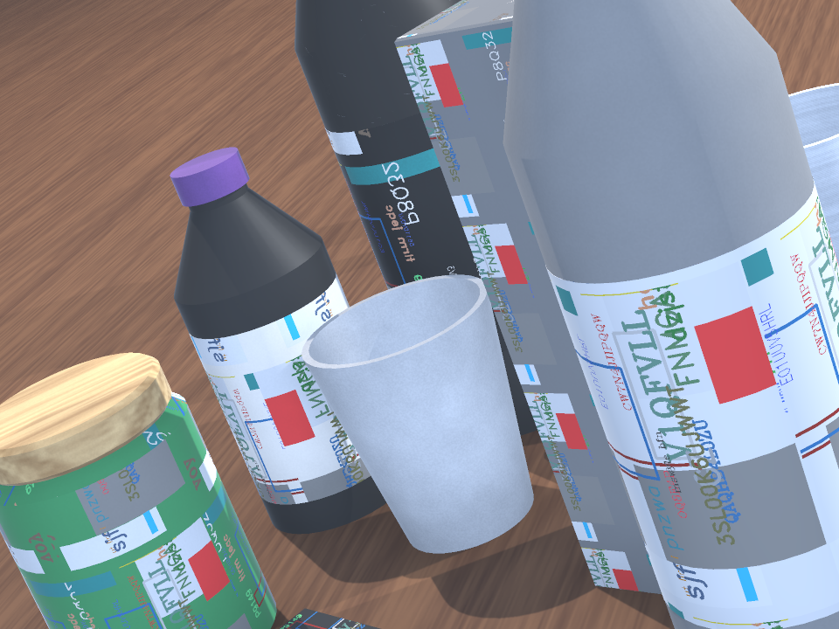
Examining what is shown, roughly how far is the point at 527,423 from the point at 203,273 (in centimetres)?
15.6

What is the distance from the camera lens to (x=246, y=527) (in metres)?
0.755

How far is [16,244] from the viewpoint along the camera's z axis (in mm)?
1447

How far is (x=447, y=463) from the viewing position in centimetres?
64.5

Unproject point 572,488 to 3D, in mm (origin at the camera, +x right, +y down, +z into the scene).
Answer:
(53, 60, 585)

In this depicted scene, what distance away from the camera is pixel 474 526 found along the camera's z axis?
2.162 ft

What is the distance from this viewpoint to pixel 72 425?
0.596m

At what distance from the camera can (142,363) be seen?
24.86 inches

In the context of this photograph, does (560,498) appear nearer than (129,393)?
No

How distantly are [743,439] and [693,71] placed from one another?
9.9cm

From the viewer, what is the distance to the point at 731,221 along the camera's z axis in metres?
0.430

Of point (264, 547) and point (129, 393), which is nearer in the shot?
point (129, 393)

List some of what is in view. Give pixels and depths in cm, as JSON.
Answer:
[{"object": "cup", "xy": [428, 409], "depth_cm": 63.4}]

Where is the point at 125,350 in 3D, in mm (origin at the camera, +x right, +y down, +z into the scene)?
(-183, 23, 1059)

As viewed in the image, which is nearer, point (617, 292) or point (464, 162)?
point (617, 292)

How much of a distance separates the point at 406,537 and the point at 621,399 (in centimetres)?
24.7

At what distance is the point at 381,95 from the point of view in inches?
27.14

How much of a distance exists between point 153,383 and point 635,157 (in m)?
0.251
